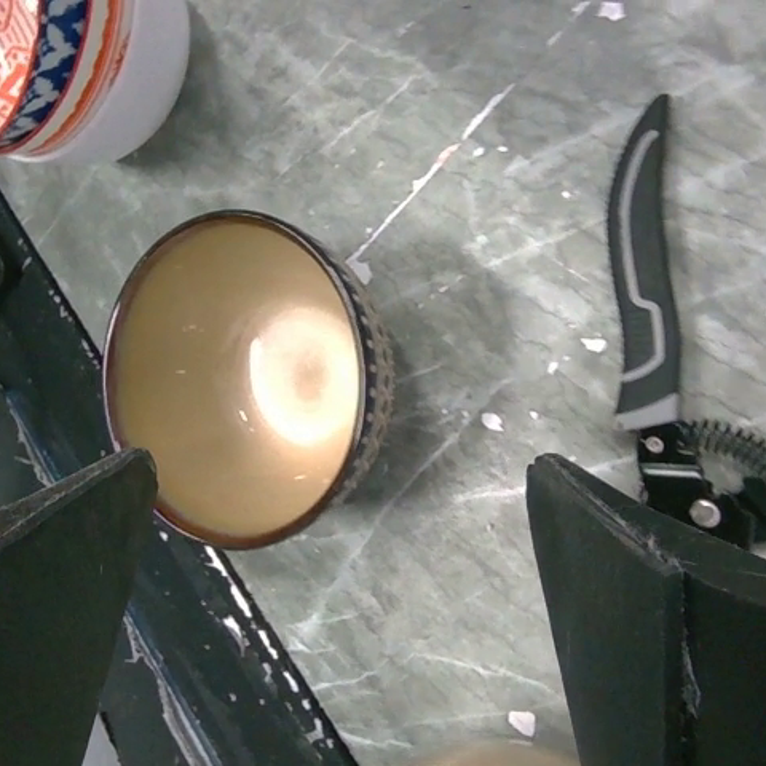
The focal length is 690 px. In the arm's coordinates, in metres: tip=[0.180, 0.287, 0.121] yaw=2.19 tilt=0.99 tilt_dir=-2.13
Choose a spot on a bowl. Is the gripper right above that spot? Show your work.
Bowl: pixel (248, 347)
Spot straight below the gripper: (508, 436)
Error right in the picture: about -0.104 m
Error up in the picture: about 0.033 m
Picture right, in the arm's axes = (cos(yaw), sin(yaw)) = (cos(2.19), sin(2.19)) = (-0.580, 0.814)
Picture up, in the arm's axes = (-sin(yaw), cos(yaw)) = (-0.814, -0.580)
Move = error right * picture right + error up * picture up = -0.104 * (-0.580, 0.814) + 0.033 * (-0.814, -0.580) = (0.033, -0.104) m
Target = tip + move = (0.180, 0.287) + (0.033, -0.104) = (0.213, 0.183) m
Distance to move = sqrt(0.033^2 + (-0.104)^2) = 0.109 m
Lined up (within 0.02 m)? 0.109 >= 0.02, so no
